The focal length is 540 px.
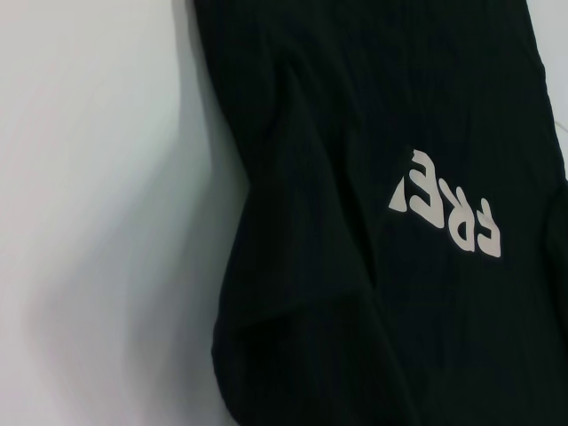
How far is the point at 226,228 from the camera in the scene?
0.756 ft

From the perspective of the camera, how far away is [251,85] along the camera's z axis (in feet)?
0.82

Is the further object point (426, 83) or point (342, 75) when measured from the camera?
point (426, 83)

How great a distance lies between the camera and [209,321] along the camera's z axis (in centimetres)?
21.1

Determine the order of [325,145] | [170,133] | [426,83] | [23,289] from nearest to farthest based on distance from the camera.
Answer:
[23,289], [170,133], [325,145], [426,83]

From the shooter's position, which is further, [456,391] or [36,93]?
[456,391]

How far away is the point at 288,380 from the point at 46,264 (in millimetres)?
88

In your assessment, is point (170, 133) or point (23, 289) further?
point (170, 133)

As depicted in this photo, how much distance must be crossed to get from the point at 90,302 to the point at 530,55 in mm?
532

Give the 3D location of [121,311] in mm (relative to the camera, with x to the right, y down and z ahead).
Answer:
(-54, 33, 187)

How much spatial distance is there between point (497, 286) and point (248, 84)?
0.22 meters

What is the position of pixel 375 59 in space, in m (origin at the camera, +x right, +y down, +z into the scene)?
(0.062, -0.100, 0.347)

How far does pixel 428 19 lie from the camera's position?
0.42 meters

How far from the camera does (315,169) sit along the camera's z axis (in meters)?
0.24

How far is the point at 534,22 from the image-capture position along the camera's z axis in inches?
25.68

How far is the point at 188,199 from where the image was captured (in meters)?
0.22

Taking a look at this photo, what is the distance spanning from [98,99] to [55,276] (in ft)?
0.23

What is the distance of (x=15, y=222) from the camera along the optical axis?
0.17 meters

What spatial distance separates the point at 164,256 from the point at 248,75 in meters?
0.10

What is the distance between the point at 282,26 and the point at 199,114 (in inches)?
2.88

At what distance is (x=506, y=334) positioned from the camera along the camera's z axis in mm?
348

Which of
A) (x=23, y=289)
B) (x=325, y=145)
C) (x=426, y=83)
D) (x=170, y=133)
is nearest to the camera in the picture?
(x=23, y=289)

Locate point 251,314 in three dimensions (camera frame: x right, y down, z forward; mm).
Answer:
(-9, 33, 180)
